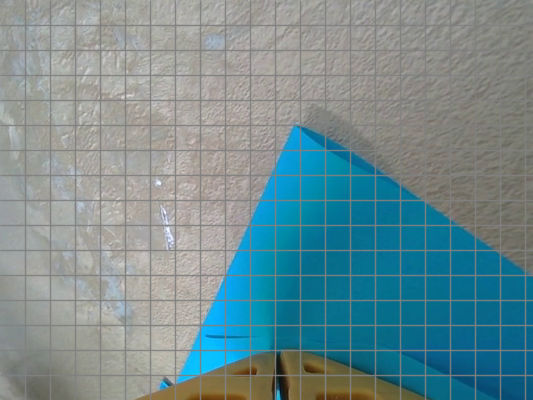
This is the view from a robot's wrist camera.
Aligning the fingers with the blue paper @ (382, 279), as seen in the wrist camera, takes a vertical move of 0.033 m up.
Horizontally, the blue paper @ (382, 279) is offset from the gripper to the right.
